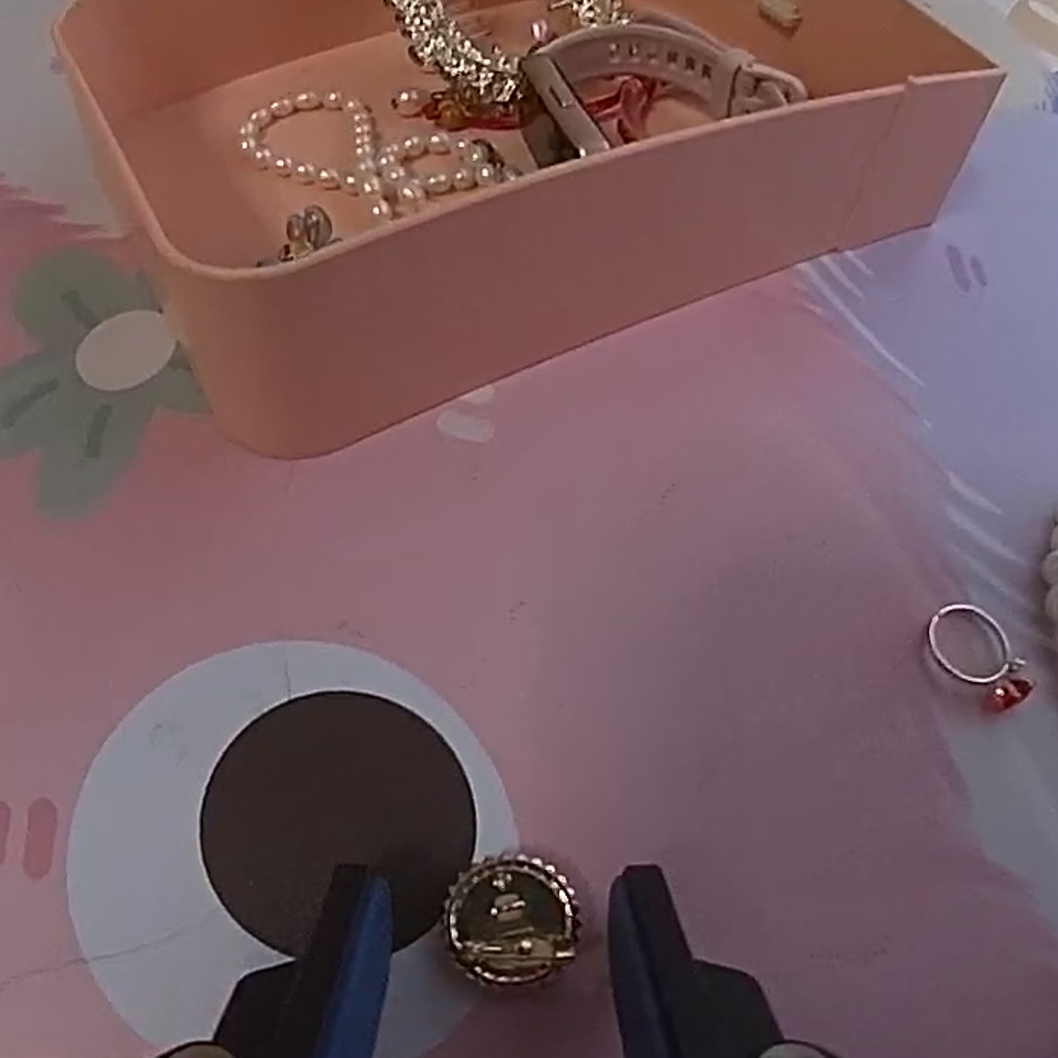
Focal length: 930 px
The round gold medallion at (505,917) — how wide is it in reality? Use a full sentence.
The round gold medallion at (505,917) measures 1.9 cm across.
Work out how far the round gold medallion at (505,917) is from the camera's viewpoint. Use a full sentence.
The round gold medallion at (505,917) lies at roughly 12.9 cm from the camera.
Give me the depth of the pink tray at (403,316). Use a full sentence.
The estimated depth of the pink tray at (403,316) from the camera is 14.1 cm.
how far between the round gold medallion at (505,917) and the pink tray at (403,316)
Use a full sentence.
Measured point to point, the round gold medallion at (505,917) and the pink tray at (403,316) are 9.3 cm apart.
